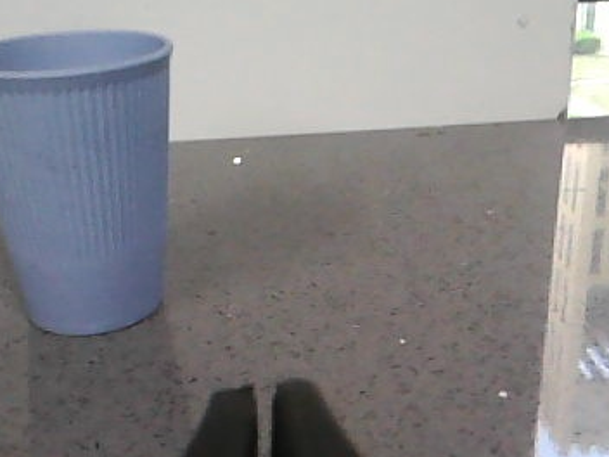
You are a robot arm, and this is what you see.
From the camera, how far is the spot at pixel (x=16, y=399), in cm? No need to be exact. 30 centimetres.
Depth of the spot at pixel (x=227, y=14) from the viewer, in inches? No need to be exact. 21 inches.
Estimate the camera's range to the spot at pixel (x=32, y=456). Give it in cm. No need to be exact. 27 centimetres.
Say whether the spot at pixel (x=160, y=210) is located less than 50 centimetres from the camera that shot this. Yes.
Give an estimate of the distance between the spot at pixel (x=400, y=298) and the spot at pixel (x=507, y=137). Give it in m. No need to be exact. 0.23 metres.
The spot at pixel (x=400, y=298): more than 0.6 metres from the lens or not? No.
